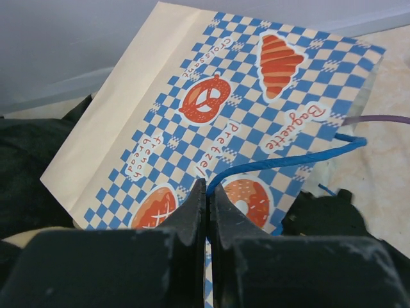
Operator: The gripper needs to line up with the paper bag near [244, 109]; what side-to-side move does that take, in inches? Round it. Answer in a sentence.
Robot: The arm's lateral step to align the jaws with the paper bag near [244, 109] is 1 inch to the right.
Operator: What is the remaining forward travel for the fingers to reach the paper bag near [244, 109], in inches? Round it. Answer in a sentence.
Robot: The fingertips would come level with the paper bag near [244, 109] after a forward move of 3 inches.
